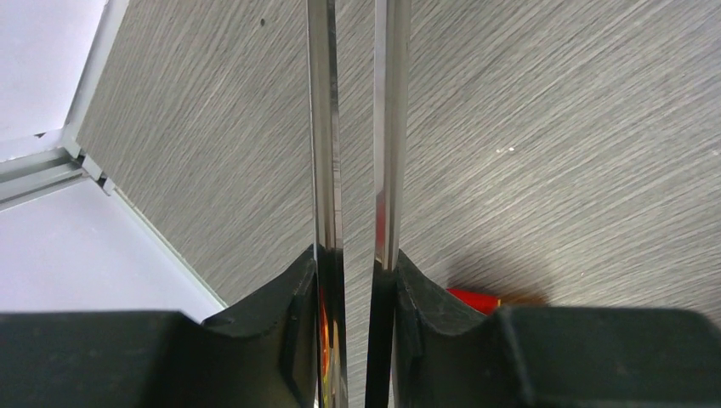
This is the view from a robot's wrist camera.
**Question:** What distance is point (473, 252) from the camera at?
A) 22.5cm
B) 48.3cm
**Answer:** A)

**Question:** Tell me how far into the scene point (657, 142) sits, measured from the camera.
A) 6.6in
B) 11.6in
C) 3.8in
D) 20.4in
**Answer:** A)

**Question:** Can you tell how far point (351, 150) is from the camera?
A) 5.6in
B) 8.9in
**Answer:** B)

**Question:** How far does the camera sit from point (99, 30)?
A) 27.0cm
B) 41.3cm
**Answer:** A)

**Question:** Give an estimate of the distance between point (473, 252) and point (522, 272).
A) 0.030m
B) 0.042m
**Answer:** A)

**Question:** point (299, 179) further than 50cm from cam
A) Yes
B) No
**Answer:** B)

